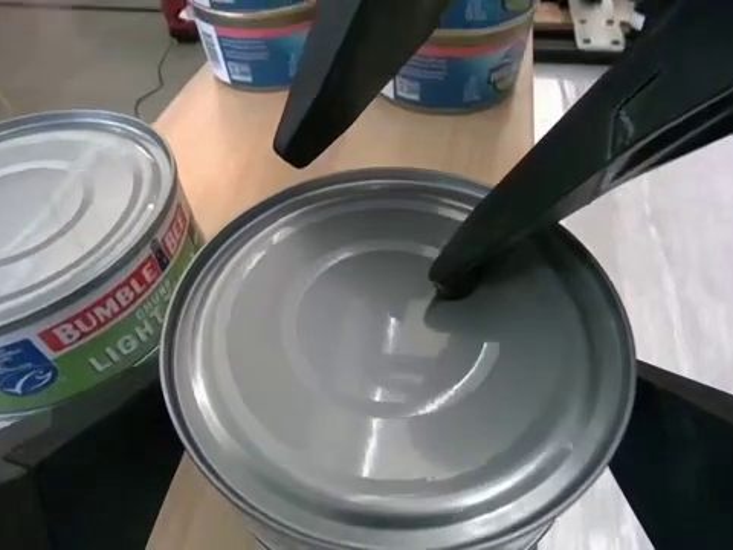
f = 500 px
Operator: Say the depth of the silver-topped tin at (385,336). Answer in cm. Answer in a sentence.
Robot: From the look of it, the silver-topped tin at (385,336) is 9.8 cm from the camera.
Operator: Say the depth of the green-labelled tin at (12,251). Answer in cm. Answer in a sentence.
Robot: From the look of it, the green-labelled tin at (12,251) is 11.2 cm from the camera.
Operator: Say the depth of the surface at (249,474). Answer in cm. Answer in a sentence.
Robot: From the look of it, the surface at (249,474) is 7.8 cm from the camera.
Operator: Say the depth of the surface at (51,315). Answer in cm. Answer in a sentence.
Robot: From the look of it, the surface at (51,315) is 10.8 cm from the camera.
